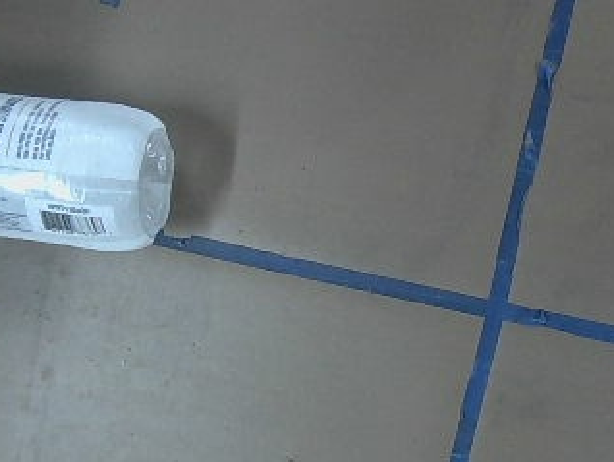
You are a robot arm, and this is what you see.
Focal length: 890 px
### Quick sanity check: point (294, 374) more than 200 mm out from the camera?
Yep

### Quick sanity check: point (180, 424) more than 1000 mm out from the camera?
Nope

### Quick sanity check: point (566, 281) more than 750 mm out from the camera?
Nope

### Quick sanity check: point (329, 203) more than 710 mm out from the camera?
Nope

### Quick sanity check: point (89, 420) more than 800 mm out from the camera?
Nope

### Quick sanity check: point (586, 234) more than 200 mm out from the camera?
Yep

### How far is point (377, 169) from me, looking through this camera? Tell me briefly.
490 mm or so.

